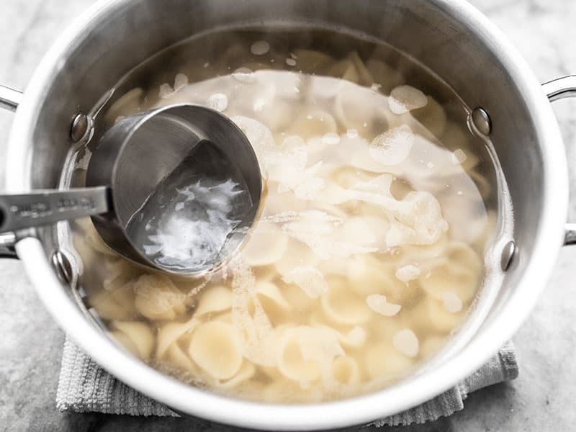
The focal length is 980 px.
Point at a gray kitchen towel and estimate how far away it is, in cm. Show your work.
Position in the image: (132, 402)
Endpoints: (60, 388), (513, 377)
Size in the image = √((513 - 60)² + (388 - 377)²) = 453 px
Real size ≈ 24.0 cm
Distance = focal length × real size / size in the image = 980 × 24.0 / 453 = 51.9 cm
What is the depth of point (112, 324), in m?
0.495
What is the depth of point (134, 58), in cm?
55.1
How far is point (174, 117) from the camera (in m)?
0.513
